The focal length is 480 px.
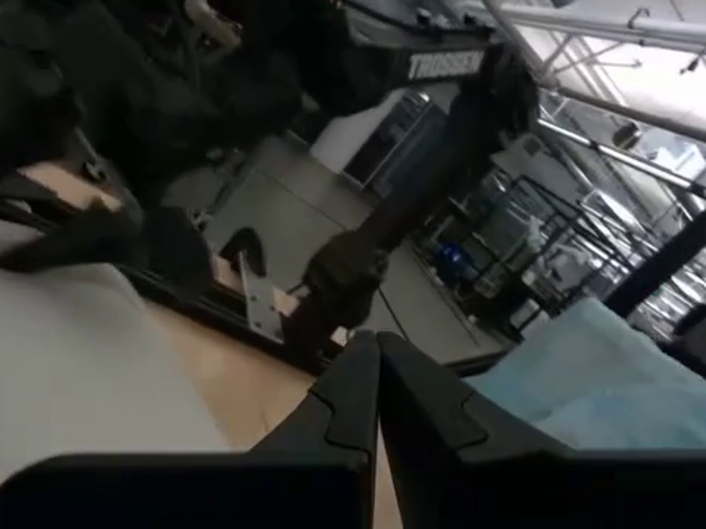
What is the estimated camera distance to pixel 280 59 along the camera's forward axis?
30.2 cm

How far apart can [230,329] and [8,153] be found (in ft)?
1.07

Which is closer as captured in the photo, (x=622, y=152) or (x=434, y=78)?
(x=434, y=78)

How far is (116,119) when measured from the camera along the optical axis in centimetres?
22.8

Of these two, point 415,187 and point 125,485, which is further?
point 415,187

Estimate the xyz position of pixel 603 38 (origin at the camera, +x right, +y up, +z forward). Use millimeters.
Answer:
(2018, 1819, 3895)

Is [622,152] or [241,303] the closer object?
[241,303]

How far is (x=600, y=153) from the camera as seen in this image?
15.423 ft

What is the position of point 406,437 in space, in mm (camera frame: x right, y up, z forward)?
(9, -28, 78)

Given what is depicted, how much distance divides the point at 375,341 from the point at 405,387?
2.1 centimetres

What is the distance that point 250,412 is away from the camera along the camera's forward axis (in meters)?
0.46

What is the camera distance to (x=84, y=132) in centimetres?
23.0

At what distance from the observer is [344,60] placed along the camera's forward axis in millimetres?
313

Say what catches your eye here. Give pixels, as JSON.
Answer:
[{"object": "blue bag", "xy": [612, 384]}]

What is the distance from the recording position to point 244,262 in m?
0.69

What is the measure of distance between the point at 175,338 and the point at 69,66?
30.7 cm

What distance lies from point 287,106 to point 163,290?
27.7 centimetres

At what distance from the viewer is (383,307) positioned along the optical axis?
385.8cm
